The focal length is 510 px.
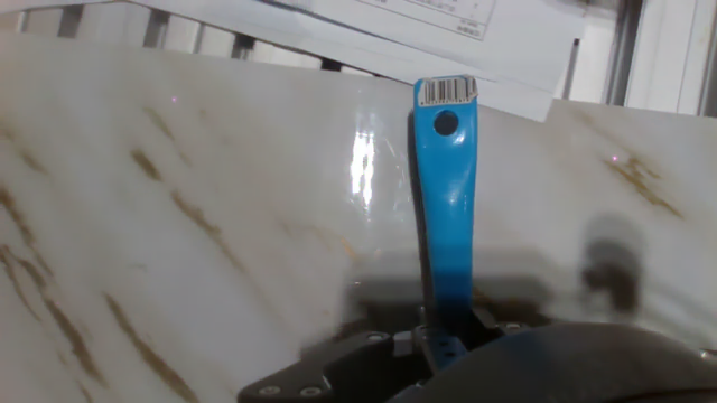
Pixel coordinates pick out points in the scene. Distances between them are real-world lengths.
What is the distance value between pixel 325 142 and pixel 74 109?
12.6 centimetres

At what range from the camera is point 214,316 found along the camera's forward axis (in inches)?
9.58

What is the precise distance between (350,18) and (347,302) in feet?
0.451

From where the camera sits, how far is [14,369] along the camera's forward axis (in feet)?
0.803

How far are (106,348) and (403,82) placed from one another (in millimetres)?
192

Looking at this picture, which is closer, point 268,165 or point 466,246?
point 466,246

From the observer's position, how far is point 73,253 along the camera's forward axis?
0.812ft

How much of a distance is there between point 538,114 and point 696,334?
0.125m

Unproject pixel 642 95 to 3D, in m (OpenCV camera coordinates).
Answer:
(0.133, -0.052, 0.244)

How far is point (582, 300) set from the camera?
23.8 cm

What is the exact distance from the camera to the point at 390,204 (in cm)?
24.4

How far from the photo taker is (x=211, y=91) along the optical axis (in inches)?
9.86

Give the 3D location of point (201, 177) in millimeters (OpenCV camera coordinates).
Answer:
(-80, -13, 248)

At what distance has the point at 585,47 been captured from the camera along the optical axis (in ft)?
0.808

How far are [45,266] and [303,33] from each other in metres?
0.170

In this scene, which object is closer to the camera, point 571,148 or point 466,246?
point 466,246

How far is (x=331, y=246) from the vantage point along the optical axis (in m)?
0.244

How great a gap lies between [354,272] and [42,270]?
15.2cm

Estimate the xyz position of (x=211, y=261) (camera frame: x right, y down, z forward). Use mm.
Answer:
(-75, 28, 245)

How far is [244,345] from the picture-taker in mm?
242
